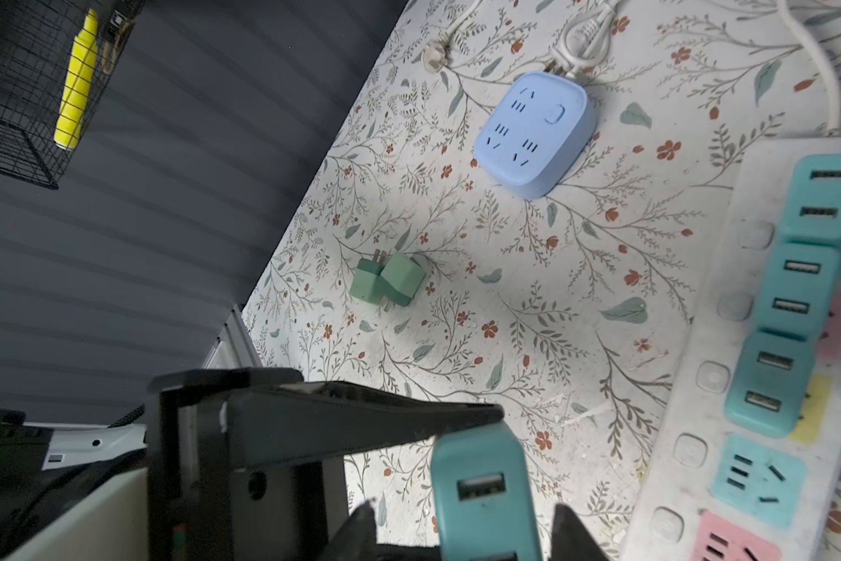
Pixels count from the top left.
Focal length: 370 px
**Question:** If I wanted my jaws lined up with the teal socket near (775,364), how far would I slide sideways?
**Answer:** Probably 0.144 m to the right.

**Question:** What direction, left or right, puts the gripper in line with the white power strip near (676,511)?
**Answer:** For the white power strip near (676,511), it's right.

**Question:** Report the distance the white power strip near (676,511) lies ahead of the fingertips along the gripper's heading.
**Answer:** Around 0.079 m to go.

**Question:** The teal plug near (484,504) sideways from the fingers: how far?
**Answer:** 0.007 m to the right, approximately.

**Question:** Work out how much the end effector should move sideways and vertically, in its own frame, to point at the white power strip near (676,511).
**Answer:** The gripper should go 0.124 m to the right and 0.103 m down.

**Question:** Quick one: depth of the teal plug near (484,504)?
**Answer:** About 0.096 m from the camera.

